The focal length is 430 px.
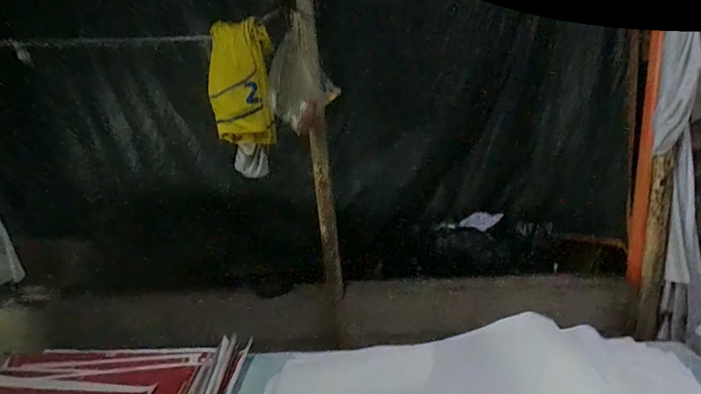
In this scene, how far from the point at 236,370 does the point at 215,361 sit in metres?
0.059

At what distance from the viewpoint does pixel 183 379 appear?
1.103 m

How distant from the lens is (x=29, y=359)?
119.3cm

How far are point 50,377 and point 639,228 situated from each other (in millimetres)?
1897

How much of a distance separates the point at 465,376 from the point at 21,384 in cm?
115.6

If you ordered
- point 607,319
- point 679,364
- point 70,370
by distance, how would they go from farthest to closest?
point 607,319, point 70,370, point 679,364

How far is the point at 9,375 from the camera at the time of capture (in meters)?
1.169

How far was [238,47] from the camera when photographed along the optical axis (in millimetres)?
1321

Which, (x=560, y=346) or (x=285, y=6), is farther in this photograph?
(x=285, y=6)

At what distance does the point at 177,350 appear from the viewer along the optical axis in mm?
1228

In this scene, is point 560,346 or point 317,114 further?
point 317,114

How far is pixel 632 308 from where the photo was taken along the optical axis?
1541 millimetres

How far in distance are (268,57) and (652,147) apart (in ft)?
4.273

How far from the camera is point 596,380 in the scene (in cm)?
85.9

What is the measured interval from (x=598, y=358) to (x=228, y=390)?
0.858 metres

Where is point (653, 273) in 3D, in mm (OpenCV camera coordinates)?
(1064, 267, 1490)

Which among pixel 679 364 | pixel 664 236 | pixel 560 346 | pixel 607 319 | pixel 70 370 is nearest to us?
pixel 560 346

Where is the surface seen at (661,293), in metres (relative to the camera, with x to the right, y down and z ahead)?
(1.091, 0.337, 1.486)

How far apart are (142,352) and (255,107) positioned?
79.6cm

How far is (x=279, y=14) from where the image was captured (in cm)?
128.2

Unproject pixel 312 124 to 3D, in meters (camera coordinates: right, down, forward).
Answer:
(-0.127, -0.244, 1.433)

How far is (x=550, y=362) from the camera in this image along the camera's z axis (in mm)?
888

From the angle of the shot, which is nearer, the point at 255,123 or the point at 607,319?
the point at 255,123
